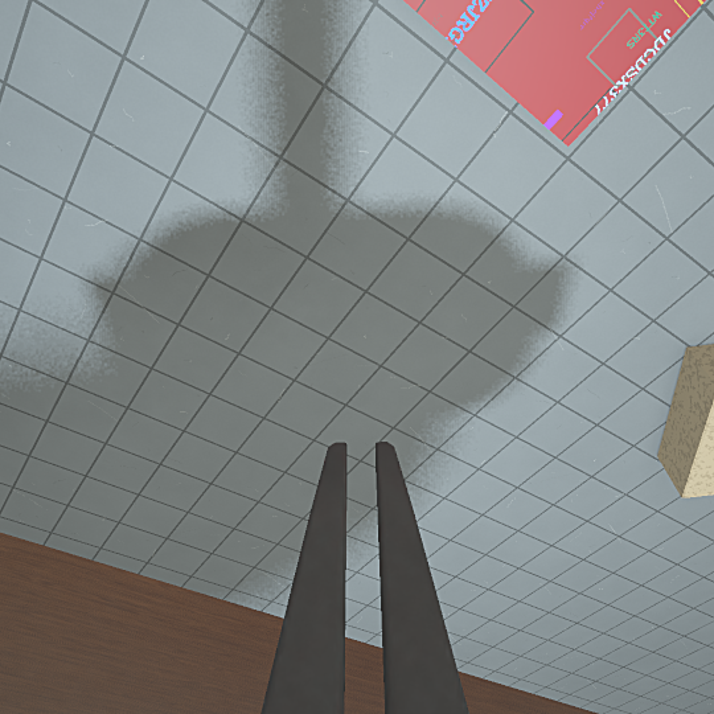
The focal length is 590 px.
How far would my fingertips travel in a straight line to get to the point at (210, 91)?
approx. 14.3cm
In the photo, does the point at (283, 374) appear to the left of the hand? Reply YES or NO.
YES
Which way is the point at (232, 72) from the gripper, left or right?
left
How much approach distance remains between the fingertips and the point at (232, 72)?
approx. 12.6cm
